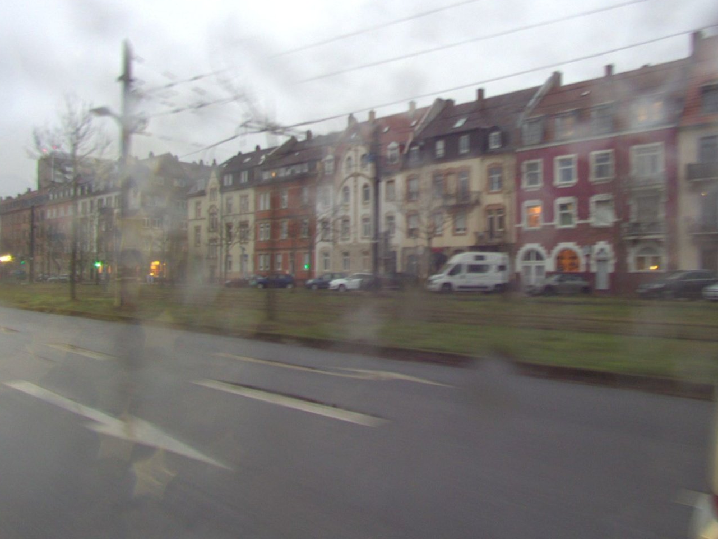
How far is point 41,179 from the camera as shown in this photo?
21.3m

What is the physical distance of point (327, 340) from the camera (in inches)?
410

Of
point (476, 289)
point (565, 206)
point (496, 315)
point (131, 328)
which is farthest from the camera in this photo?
point (565, 206)

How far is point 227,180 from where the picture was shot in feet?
240

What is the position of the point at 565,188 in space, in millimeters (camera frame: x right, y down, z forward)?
(15544, -5902, 40866)

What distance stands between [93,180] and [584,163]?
3211 cm

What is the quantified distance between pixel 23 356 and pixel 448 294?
1066 inches

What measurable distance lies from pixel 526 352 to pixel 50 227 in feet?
198

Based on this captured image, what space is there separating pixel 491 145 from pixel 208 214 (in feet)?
141

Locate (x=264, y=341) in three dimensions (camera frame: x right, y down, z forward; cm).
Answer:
(-187, 139, 1138)

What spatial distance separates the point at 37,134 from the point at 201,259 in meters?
55.9

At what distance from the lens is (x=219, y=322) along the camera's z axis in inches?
609

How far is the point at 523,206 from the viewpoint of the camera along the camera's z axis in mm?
43421

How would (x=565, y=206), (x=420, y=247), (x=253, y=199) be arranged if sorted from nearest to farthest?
(x=565, y=206)
(x=420, y=247)
(x=253, y=199)

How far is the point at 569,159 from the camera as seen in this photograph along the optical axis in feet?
133

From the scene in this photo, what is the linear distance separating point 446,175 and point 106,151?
101 ft

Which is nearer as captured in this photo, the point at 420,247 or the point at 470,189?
the point at 470,189

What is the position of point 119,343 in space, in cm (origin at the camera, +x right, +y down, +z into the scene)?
(-499, 150, 1213)

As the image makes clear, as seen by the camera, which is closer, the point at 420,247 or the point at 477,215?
the point at 477,215

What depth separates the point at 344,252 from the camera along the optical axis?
188 feet

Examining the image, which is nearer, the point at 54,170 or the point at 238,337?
the point at 238,337

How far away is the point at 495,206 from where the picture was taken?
4513 centimetres

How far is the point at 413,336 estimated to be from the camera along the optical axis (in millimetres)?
10712
